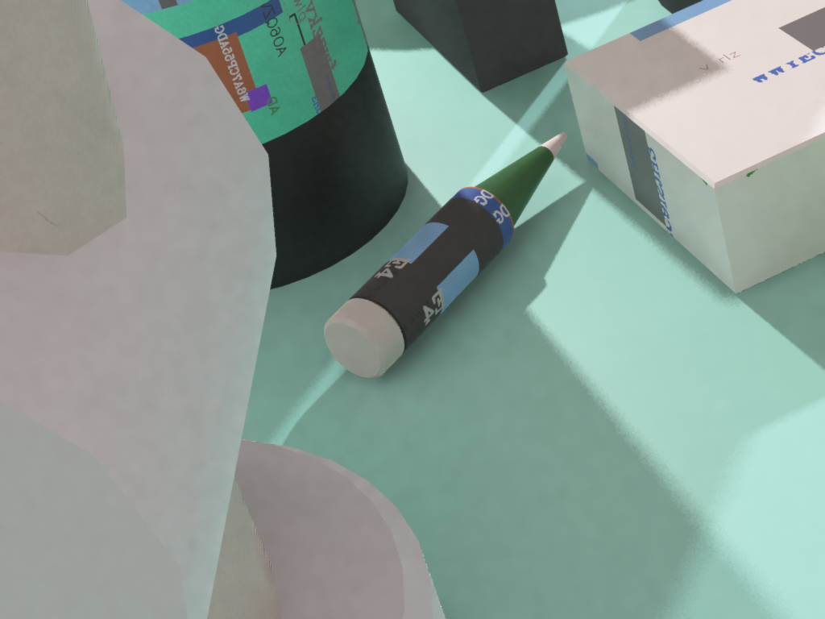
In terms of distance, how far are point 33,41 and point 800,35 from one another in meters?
0.252

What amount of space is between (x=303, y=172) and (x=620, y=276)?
0.082m

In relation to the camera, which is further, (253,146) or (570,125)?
(570,125)

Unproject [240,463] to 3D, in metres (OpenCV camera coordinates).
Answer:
(-0.033, 0.030, 0.379)

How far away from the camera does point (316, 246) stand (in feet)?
1.602

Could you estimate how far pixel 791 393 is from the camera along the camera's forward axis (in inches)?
16.04

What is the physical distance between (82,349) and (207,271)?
44 mm

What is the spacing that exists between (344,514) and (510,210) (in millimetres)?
134

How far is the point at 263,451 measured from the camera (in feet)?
1.247

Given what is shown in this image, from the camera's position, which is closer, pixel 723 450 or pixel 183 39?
pixel 723 450

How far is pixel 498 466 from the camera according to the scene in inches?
16.28

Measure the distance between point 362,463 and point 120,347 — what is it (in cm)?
16.5

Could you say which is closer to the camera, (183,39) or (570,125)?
(183,39)

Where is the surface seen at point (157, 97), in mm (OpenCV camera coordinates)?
(-41, -34, 314)

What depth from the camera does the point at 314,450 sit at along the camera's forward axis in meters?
0.434

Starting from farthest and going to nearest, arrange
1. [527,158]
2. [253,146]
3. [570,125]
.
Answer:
[570,125]
[527,158]
[253,146]

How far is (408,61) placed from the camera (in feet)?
1.872

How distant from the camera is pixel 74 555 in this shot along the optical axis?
25.9 cm

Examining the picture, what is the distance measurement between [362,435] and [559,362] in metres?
0.047

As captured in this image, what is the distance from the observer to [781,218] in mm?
433

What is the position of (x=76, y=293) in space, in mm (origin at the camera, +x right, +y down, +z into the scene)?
(-46, -2, 268)

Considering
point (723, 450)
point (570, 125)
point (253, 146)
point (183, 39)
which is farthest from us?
point (570, 125)

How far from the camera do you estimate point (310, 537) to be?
356 mm
